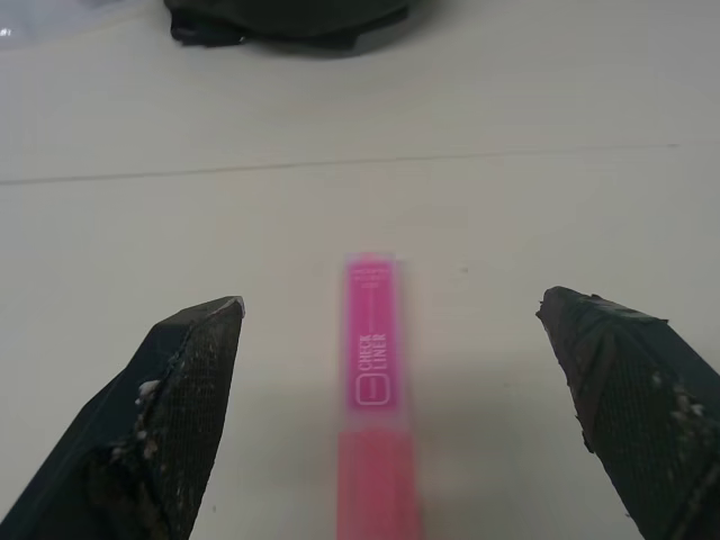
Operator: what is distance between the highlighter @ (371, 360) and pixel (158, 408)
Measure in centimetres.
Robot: 11.1 cm
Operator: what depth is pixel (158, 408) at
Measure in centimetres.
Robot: 6.1 cm
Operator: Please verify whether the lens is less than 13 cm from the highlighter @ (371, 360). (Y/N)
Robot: N
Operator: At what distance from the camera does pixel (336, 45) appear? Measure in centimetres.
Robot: 32.1 cm
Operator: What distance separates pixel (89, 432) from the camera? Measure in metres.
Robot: 0.058 m
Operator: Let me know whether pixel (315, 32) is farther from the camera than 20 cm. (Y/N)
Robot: Y
